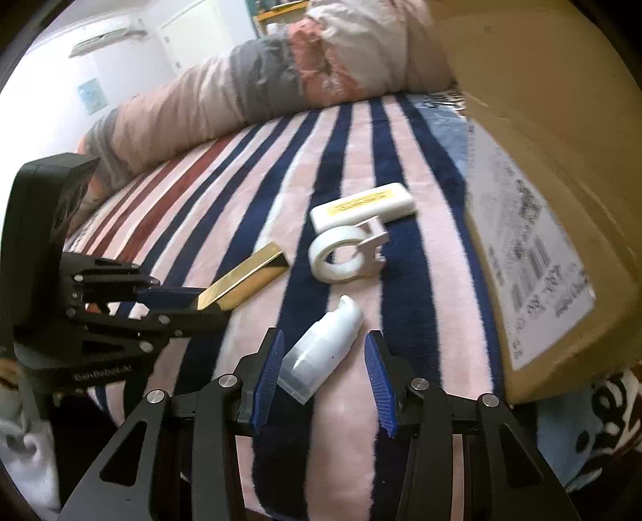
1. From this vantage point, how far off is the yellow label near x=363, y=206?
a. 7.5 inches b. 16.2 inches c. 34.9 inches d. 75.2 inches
a
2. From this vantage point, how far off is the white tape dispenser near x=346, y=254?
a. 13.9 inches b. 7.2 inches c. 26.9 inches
b
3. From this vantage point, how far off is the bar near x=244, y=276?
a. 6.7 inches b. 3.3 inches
a
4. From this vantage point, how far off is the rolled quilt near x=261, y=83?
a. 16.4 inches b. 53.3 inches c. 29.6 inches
a
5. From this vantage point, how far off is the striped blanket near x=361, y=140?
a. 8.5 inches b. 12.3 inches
b
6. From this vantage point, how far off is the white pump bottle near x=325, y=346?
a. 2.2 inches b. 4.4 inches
b
